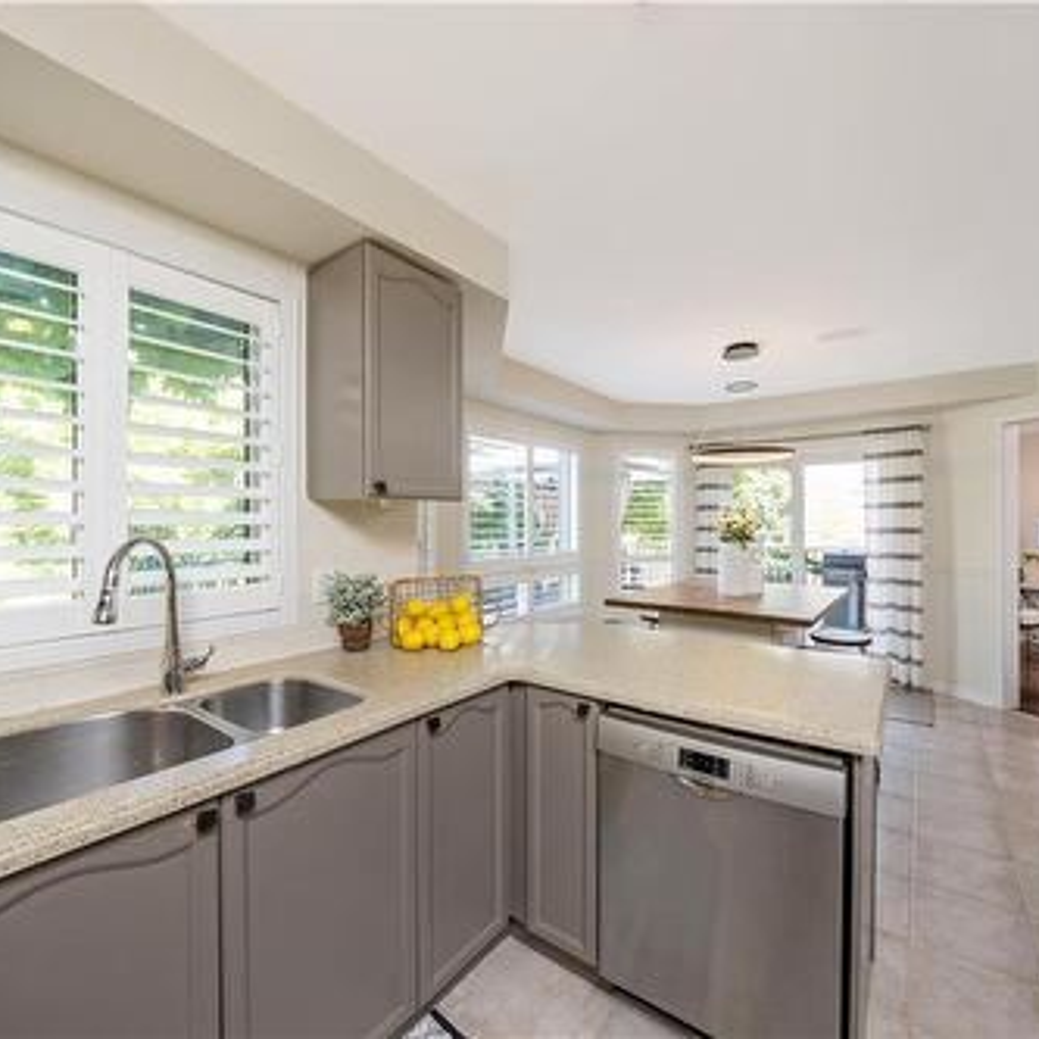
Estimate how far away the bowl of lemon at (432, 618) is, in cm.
199.3
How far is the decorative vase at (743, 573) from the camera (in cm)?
335.9
